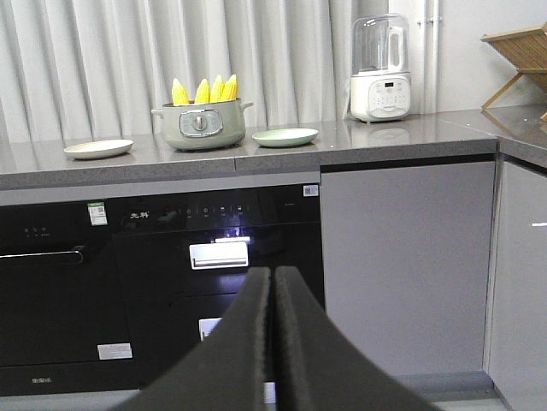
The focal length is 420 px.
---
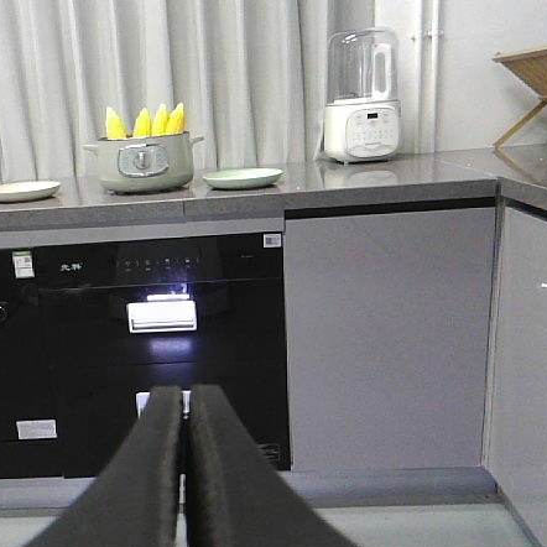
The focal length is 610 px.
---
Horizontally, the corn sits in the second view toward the left.
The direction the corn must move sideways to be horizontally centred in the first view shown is right.
